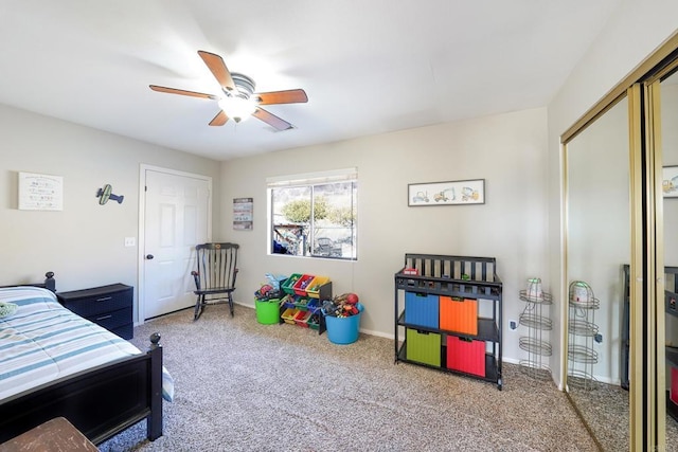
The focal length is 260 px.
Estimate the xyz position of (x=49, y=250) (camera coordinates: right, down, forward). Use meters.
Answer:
(-3.04, 0.26, 2.68)

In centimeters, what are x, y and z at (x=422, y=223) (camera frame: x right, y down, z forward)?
(94, -2, 287)

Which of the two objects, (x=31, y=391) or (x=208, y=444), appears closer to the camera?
(x=31, y=391)

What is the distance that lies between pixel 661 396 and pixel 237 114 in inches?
109

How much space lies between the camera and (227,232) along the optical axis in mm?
4367

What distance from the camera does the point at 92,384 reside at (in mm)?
1322

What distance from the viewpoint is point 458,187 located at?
2.68 metres

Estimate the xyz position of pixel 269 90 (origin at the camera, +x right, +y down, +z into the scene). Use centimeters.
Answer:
(-58, -113, 212)

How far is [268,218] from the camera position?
13.1ft

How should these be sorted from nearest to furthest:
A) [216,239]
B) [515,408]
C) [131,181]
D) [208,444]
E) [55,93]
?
[208,444]
[515,408]
[55,93]
[131,181]
[216,239]

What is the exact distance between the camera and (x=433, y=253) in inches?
110

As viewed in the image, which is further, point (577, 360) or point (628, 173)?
point (577, 360)

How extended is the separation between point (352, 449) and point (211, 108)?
9.73ft

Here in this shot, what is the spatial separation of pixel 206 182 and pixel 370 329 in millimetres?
3441

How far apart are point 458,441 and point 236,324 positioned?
2.78 metres

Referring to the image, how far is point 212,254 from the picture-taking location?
4211 mm

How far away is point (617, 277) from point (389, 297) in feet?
6.41

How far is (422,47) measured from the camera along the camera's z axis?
63.9 inches

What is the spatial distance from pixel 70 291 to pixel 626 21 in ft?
16.1

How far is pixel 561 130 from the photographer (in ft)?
6.61

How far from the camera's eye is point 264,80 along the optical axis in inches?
78.0

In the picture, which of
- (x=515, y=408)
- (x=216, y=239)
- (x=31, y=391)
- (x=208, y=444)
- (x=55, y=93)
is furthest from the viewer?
(x=216, y=239)
